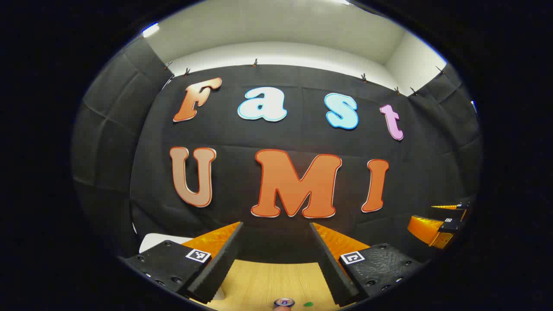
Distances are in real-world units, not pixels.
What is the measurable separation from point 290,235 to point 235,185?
1.278 feet

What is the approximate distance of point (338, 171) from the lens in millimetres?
617

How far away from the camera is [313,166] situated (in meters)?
0.61

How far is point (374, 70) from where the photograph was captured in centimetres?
77.8

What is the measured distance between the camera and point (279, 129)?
67.9 centimetres

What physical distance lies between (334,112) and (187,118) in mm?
891

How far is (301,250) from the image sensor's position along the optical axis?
57.0 centimetres

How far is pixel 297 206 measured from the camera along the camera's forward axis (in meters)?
0.59

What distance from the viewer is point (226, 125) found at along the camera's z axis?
2.303ft

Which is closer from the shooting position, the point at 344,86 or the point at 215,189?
the point at 215,189

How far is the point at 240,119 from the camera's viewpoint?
0.71 m

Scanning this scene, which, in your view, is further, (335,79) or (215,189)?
(335,79)

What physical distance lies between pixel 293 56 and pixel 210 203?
1.35 m

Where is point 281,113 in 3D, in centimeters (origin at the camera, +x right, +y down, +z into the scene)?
(3.1, -26.6, 70.6)

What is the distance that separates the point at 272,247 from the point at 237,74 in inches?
49.85

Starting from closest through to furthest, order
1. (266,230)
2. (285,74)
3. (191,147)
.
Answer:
(266,230)
(191,147)
(285,74)

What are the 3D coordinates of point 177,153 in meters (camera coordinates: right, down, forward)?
(-0.574, -0.023, 0.658)
